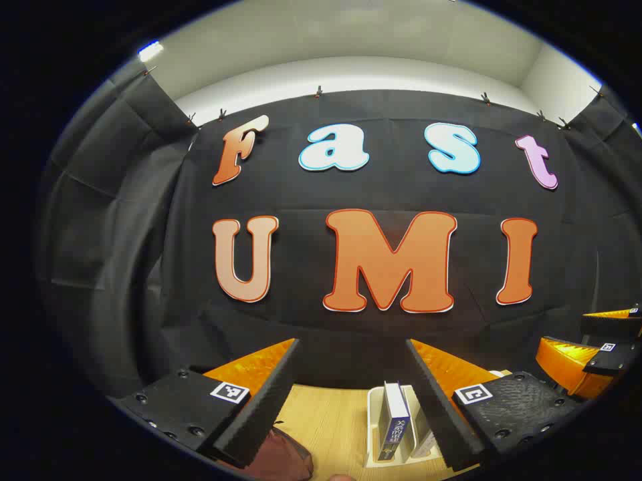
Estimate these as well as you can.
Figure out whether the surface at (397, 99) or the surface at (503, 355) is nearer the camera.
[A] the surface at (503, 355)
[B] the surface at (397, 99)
A
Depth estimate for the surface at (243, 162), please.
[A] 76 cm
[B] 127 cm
A
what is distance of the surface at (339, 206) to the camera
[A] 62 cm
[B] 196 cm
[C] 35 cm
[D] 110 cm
A
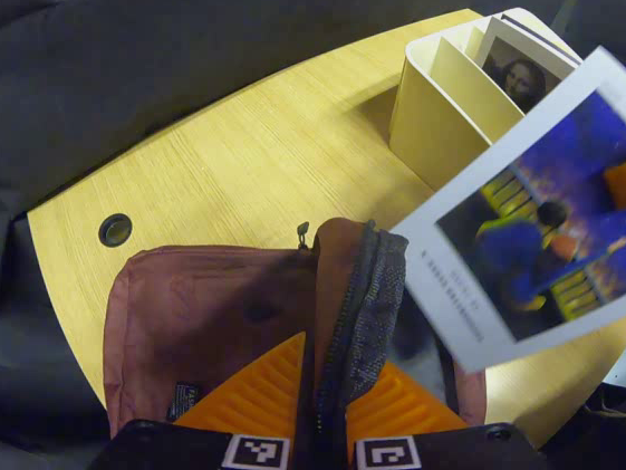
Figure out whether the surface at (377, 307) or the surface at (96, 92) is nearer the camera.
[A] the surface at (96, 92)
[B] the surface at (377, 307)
B
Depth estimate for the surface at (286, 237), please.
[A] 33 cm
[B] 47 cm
B
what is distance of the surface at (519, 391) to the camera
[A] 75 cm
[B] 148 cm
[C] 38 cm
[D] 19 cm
C
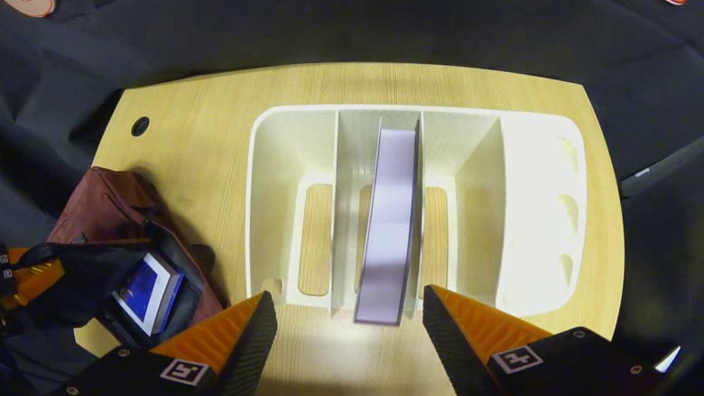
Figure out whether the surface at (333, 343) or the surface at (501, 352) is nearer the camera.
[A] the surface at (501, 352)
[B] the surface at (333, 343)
A
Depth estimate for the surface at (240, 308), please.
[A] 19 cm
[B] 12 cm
B
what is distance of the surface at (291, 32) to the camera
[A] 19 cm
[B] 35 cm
B
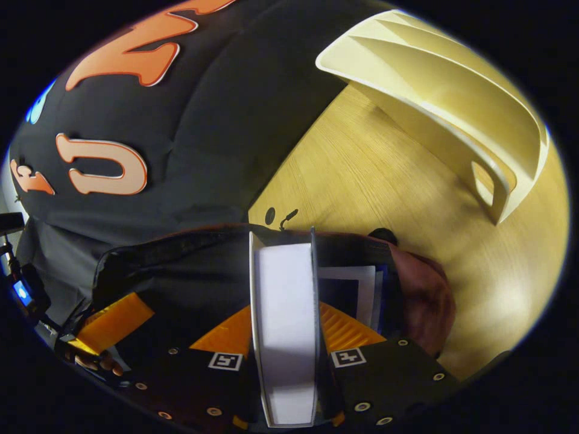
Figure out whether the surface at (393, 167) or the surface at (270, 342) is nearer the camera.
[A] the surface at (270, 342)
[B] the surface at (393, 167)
A
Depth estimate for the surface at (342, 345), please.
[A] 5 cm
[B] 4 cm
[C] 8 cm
C
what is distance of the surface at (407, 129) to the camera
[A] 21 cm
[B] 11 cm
A
